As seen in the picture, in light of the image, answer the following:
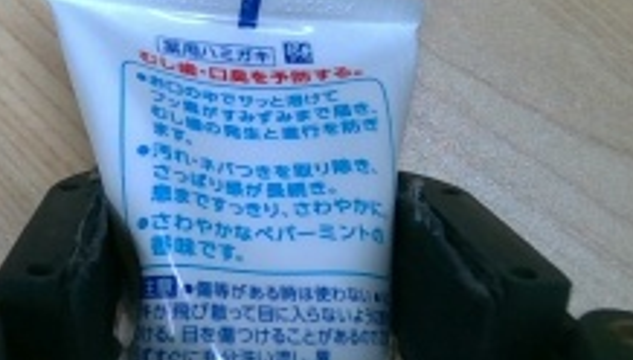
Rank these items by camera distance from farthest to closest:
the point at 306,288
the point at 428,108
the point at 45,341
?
the point at 428,108
the point at 306,288
the point at 45,341

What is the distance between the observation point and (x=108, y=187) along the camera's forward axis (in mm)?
78

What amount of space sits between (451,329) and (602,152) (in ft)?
0.20

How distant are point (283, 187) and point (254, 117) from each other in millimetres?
12

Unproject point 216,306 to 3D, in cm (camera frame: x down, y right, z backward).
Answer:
(1.6, -1.3, -7.8)

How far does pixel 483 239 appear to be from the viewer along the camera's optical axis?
7.8 cm

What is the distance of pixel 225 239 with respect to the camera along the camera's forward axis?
0.272 ft

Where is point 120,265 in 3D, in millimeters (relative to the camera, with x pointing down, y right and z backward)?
(11, -25, -78)

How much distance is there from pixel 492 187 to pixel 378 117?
34mm

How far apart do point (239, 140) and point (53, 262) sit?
0.04 metres

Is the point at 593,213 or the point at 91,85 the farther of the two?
the point at 593,213

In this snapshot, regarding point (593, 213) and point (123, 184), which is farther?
point (593, 213)

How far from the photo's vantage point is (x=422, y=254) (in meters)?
0.08

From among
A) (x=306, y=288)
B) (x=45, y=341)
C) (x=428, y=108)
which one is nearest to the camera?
(x=45, y=341)

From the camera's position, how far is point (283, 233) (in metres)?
0.09

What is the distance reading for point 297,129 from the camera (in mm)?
94

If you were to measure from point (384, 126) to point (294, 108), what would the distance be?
14 mm

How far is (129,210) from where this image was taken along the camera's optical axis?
7.5cm

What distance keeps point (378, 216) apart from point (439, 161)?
38mm

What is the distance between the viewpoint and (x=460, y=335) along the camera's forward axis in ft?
0.25

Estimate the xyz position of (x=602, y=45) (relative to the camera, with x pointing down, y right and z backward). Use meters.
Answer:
(-0.024, 0.050, -0.125)

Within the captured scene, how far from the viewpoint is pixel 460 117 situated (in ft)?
0.39

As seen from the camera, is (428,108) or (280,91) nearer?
(280,91)
